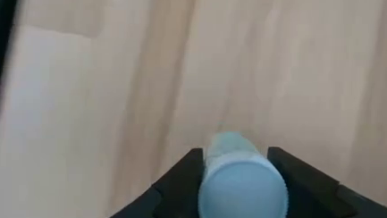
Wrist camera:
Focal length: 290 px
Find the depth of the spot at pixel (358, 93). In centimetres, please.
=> About 14.1 cm
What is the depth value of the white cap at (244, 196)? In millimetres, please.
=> About 81 mm
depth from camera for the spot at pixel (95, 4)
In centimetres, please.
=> About 15.9 cm
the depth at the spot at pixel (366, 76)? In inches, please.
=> About 5.6 in
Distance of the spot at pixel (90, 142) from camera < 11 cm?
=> Nope
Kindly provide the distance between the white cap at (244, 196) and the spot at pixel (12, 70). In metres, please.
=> About 0.148 m
